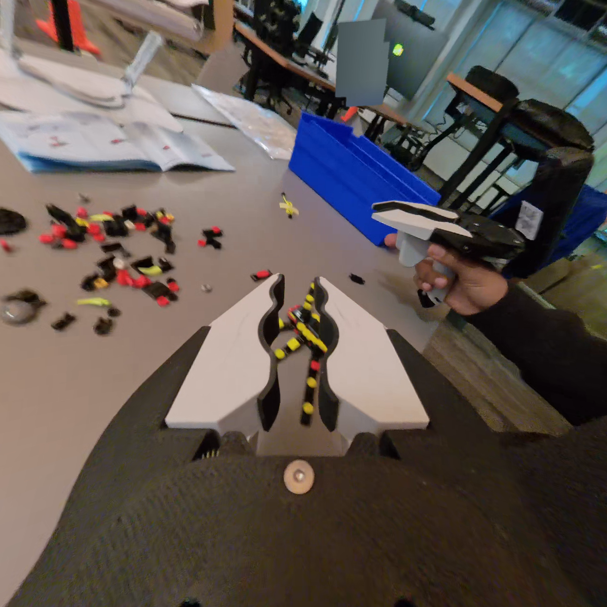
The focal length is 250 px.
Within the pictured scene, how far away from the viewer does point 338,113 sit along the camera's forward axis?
421.7 cm

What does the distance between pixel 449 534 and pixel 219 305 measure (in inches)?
9.30

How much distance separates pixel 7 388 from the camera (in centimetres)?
14.8

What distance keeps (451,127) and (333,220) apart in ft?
11.34

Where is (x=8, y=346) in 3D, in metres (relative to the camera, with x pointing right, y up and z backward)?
(-0.186, -0.027, -0.160)

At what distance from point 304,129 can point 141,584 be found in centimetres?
58.9

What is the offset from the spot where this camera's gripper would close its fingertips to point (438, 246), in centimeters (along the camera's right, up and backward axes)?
(14.6, 4.7, -12.3)

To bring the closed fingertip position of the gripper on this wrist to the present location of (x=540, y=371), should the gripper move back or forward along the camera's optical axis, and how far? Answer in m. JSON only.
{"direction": "forward", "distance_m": 0.163}

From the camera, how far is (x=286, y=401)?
218mm

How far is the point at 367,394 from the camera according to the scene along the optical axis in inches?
2.80

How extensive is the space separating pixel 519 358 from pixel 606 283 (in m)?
4.34

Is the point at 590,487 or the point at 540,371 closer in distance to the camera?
the point at 590,487

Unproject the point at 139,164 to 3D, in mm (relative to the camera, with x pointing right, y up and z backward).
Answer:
(-207, 176, -322)

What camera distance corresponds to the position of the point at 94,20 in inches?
105.80

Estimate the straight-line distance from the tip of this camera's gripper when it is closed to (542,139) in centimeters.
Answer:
169.1

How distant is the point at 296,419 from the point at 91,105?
507 mm

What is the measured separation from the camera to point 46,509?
0.13 meters

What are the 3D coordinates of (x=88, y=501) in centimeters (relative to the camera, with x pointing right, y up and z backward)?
(-4.2, -3.9, -5.0)

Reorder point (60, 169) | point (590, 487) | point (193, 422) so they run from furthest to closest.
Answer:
point (60, 169) → point (590, 487) → point (193, 422)

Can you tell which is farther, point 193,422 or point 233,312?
point 233,312

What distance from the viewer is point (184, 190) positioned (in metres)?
0.34

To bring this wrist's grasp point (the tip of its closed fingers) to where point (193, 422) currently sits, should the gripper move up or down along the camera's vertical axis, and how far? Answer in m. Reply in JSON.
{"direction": "down", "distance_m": 0.044}

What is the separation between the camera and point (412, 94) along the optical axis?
4.88 metres

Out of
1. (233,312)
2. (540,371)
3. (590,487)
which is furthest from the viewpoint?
(540,371)

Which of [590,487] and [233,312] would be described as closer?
[233,312]

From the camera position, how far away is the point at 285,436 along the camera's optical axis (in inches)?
7.84

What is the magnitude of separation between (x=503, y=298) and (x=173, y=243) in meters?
0.38
